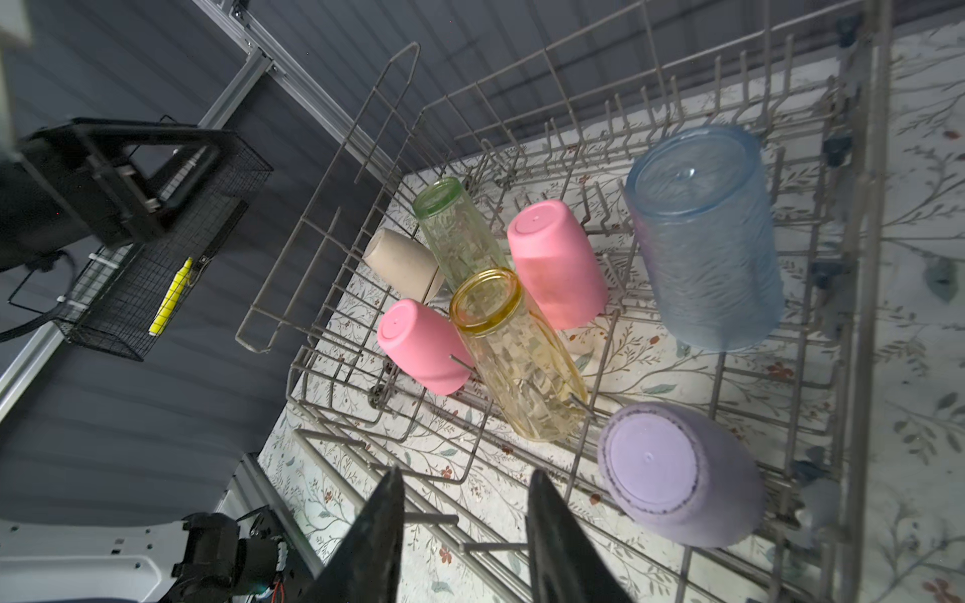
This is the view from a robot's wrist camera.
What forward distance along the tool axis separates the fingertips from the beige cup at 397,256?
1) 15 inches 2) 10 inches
1
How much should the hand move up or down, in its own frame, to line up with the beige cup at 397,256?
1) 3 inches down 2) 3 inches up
1
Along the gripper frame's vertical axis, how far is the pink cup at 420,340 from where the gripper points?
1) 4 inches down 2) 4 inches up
1
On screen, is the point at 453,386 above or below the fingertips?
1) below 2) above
2
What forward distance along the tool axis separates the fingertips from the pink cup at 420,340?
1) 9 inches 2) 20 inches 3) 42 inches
1
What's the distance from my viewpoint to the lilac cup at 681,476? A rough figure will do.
6 inches
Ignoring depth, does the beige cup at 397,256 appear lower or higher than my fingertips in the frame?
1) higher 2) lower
1
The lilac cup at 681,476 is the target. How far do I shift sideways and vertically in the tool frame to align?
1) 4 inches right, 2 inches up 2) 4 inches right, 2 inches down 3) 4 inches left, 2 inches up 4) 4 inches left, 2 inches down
2
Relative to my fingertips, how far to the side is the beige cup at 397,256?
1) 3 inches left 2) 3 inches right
1
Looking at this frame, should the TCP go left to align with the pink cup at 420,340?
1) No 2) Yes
2
